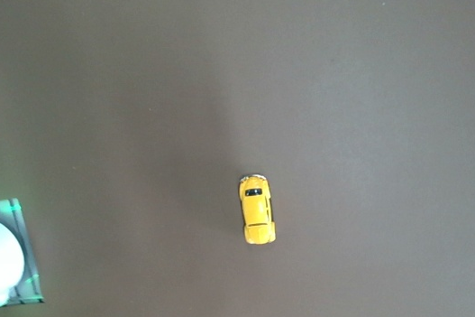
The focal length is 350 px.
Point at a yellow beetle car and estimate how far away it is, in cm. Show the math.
Pixel: (253, 188)
Endpoints: (252, 174), (261, 243)
Apparent size = sqrt((261 - 252)**2 + (243 - 174)**2) = 70 px
True size ~ 10.6 cm
Depth = focal length * true size / apparent size = 350 * 10.6 / 70 = 53.0 cm
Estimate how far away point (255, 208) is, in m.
0.517
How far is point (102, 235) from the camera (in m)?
0.600
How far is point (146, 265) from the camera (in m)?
0.599
